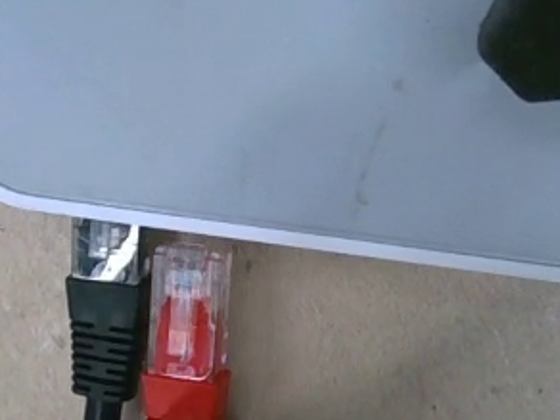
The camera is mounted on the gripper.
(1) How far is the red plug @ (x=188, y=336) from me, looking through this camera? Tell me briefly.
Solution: It's about 0.131 meters away.
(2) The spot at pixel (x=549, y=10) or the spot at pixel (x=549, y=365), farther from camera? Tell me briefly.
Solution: The spot at pixel (x=549, y=365), it's more distant.
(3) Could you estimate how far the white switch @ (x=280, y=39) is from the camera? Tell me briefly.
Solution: It's 0.115 meters away.
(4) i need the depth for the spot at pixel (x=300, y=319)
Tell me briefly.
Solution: Around 0.147 meters.
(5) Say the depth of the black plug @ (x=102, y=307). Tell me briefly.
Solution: 0.135 meters from the camera.
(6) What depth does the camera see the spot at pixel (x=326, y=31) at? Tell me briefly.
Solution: About 0.115 meters from the camera.
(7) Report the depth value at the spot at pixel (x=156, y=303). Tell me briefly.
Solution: It's about 0.135 meters away.
